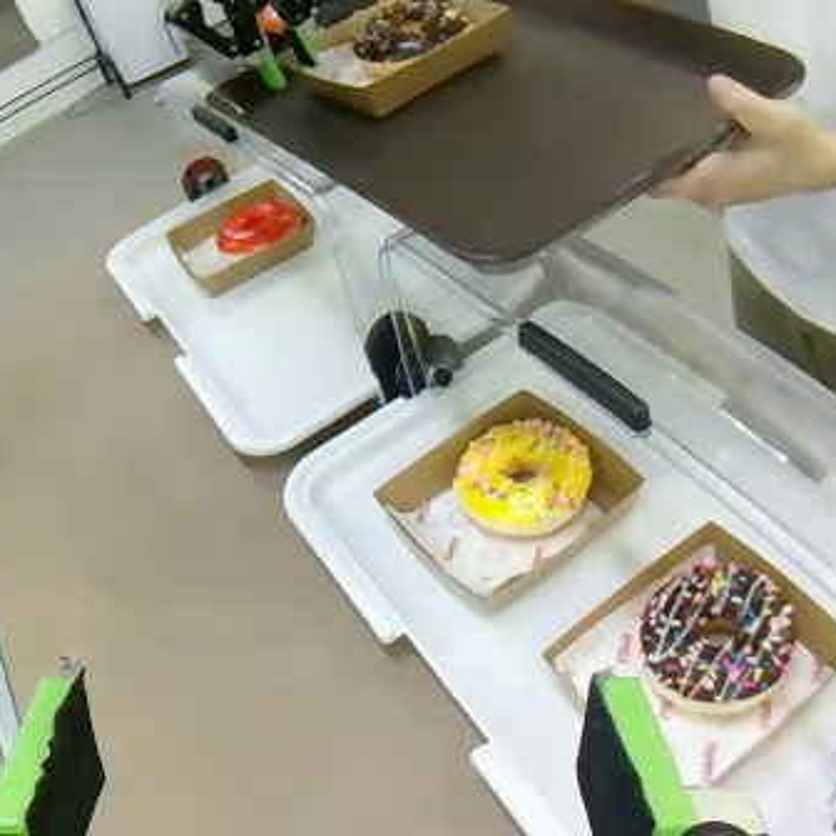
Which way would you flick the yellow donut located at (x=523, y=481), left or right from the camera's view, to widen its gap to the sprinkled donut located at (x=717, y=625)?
left
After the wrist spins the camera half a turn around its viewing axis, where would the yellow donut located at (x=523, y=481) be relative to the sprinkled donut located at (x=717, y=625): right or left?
right
